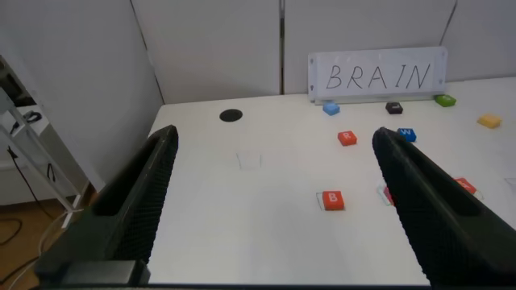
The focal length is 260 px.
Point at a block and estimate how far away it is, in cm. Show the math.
Location: (332, 196)
Edge pixels: (322, 200), (343, 200)
Size in the image = 343 - 322 = 21 px
Physical size ≈ 3.3 cm
Depth = focal length × physical size / size in the image = 260 × 3.3 / 21 = 40.9 cm
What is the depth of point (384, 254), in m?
0.373
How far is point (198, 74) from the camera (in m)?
0.700
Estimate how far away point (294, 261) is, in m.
0.375
